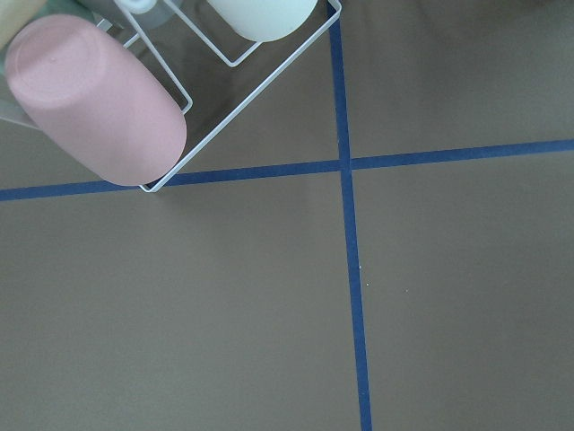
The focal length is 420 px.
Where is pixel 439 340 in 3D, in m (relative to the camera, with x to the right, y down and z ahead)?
(0.138, 0.111, 0.376)

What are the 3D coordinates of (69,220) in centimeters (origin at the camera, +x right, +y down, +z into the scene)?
(-19.7, 0.3, 37.6)

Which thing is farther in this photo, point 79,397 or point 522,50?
point 79,397

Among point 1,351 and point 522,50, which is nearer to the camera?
point 522,50

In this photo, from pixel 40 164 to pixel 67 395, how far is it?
214 millimetres

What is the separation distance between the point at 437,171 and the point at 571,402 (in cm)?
24.5

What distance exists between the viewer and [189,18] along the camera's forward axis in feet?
1.196

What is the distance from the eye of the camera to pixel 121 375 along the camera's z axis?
38.3 cm

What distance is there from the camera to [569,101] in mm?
362

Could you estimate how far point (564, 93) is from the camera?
0.362m

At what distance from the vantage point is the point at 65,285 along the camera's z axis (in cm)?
38.0

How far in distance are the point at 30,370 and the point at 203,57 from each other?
32.7 cm

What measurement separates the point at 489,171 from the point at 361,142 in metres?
0.115

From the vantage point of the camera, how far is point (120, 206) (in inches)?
14.76

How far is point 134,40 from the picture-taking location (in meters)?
0.365

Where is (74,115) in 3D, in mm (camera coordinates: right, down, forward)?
(-114, -55, 223)

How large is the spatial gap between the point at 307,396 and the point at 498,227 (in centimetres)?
22.9

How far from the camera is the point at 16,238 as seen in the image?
0.378m

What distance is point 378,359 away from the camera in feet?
1.240

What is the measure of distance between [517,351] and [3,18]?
445 millimetres
